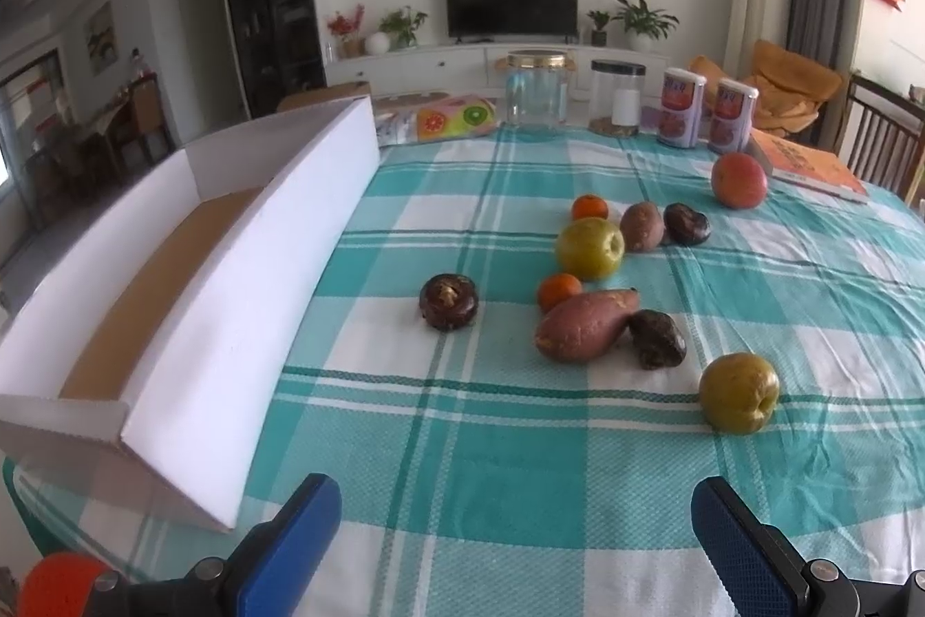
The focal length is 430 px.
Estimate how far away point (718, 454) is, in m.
0.223
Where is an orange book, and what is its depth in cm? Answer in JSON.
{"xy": [815, 169], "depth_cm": 49.9}
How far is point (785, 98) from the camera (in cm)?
143.6
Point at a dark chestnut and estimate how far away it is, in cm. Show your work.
Position in the image: (448, 297)
Opposite edges: (419, 302), (477, 302)
Size in pixels = 477 - 419 = 58 px
Actual size: about 4.0 cm
Depth = focal length * actual size / size in pixels = 430 * 4.0 / 58 = 29.7 cm
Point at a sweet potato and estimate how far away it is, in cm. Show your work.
Position in the image: (586, 325)
Opposite edges: (582, 294), (593, 359)
Size in pixels = sqrt((593 - 582)^2 + (359 - 294)^2) = 66 px
Actual size: about 4.0 cm
Depth = focal length * actual size / size in pixels = 430 * 4.0 / 66 = 26.1 cm
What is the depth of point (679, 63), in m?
2.230
